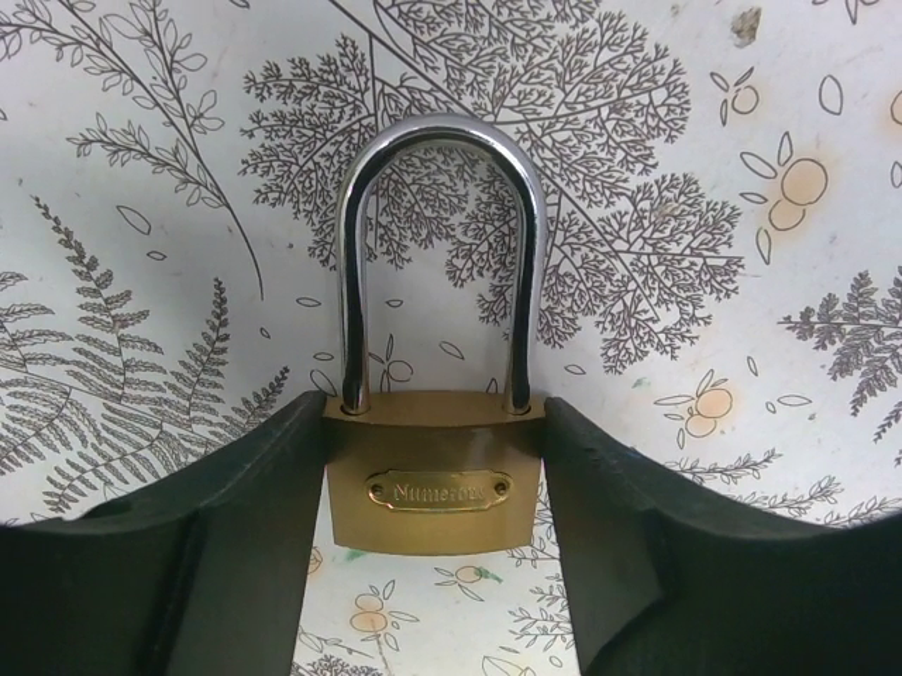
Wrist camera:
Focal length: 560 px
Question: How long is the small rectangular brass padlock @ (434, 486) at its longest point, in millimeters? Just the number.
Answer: 110

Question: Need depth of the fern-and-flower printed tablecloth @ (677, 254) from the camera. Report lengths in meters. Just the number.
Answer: 0.131

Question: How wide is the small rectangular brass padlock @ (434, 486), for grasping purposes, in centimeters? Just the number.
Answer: 4.7

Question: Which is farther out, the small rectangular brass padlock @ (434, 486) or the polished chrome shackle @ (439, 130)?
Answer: small rectangular brass padlock

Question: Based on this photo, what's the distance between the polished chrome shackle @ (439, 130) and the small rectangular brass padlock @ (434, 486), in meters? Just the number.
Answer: 0.085

